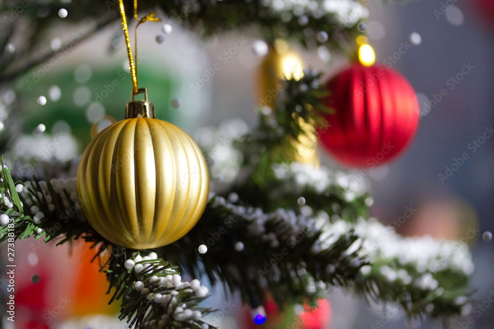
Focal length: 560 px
How much is the width of the red christmas ornament at <369, 115>? Give it in centimetres.

5.7

distance from the red christmas ornament at <369, 115> to the ornament cap at <140, 107>? Give it in centimetres.

14.6

How wide does the ornament cap at <140, 107> measure? Give it in centimetres.

1.2

If I'm looking through this camera, how far away is the red christmas ornament at <369, 115>? Give it in centimetres.

32.8

